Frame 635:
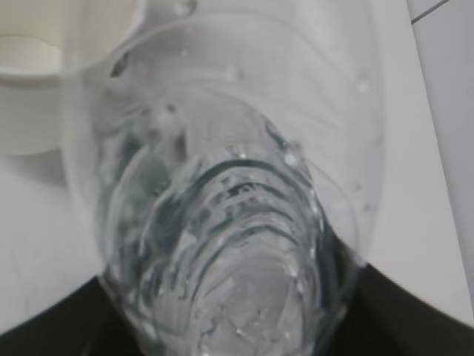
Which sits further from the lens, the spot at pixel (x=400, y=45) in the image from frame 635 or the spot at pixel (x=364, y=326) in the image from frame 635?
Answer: The spot at pixel (x=400, y=45) in the image from frame 635.
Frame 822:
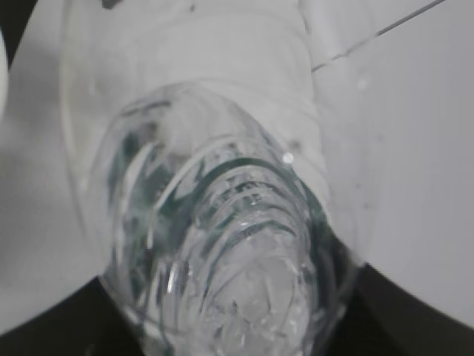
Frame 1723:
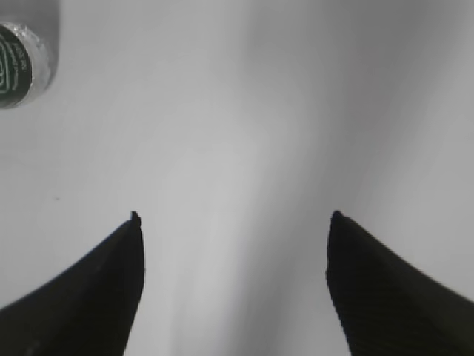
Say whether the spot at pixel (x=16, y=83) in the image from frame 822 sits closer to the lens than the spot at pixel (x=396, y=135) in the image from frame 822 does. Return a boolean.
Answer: True
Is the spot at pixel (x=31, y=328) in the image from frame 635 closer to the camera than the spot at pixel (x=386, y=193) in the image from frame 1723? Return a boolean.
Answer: True
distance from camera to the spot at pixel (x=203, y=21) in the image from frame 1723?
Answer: 25.7 centimetres.
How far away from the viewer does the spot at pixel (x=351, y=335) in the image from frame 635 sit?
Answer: 7.5 centimetres.
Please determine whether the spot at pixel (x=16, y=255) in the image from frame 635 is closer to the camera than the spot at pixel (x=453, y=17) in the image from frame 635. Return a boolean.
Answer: True
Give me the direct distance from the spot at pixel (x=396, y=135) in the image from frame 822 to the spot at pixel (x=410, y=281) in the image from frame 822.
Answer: 17.1 centimetres.
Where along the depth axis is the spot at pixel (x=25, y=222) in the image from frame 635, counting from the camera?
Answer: 19.4 centimetres.
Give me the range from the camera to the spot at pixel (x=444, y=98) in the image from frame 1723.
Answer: 25.0 centimetres.
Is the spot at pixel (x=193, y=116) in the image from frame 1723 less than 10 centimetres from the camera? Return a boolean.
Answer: False
